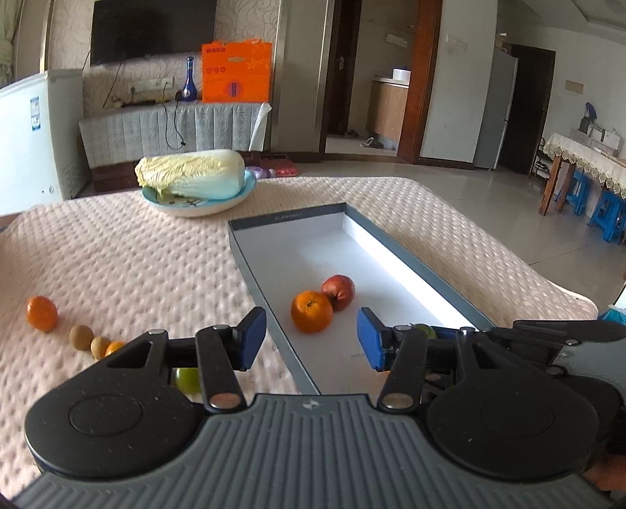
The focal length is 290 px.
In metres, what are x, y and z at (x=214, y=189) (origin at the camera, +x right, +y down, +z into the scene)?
(-0.158, -0.091, 0.447)

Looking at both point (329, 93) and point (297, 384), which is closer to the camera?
point (297, 384)

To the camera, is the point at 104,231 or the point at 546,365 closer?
the point at 546,365

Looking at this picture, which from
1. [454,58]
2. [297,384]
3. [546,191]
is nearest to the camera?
[297,384]

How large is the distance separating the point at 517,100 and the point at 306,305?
396.4 centimetres

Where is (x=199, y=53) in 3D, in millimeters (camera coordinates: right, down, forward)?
(-764, -1296, 1560)

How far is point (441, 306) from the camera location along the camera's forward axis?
0.284 metres

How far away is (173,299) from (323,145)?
2185mm

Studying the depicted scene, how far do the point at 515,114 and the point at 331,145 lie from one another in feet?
8.079

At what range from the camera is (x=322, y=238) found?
406mm

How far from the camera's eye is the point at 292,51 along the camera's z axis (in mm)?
1775

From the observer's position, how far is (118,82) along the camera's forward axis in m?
1.505

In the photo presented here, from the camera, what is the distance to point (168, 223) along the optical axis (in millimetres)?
412

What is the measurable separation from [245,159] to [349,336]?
1.680 meters

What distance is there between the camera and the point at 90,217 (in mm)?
405

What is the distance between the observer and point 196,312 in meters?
0.273

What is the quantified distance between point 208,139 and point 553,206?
3.328 m

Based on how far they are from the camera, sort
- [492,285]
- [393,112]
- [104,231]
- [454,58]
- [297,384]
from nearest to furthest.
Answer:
[297,384] → [492,285] → [104,231] → [454,58] → [393,112]

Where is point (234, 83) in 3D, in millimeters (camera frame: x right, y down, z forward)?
(-452, -939, 1476)

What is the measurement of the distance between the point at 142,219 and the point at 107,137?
59.06 inches

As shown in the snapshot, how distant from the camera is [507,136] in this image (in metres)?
2.958

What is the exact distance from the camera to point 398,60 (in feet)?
10.093

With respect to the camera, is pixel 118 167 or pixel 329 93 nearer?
pixel 118 167
